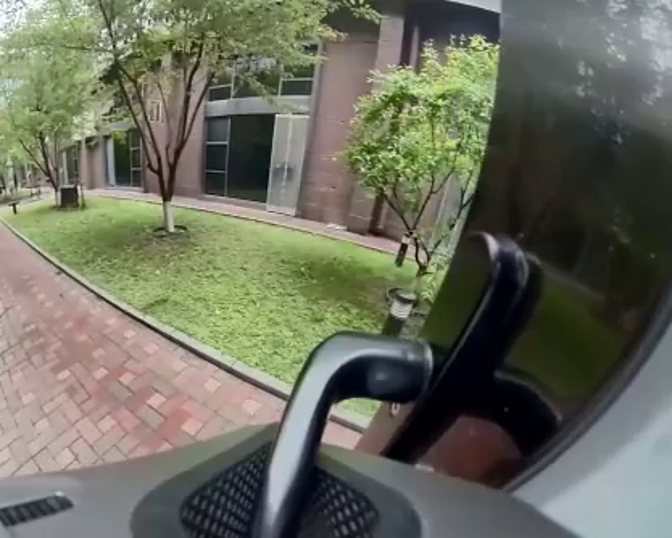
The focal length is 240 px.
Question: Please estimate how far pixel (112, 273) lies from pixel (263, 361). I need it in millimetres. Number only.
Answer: 2224

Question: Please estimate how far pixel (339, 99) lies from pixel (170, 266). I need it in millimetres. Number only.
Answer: 5285

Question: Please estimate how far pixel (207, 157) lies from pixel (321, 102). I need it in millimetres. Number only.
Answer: 3897

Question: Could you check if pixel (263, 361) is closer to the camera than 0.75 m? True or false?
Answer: False

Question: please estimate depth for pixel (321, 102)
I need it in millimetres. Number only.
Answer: 5401

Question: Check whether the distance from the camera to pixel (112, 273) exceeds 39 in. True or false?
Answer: True

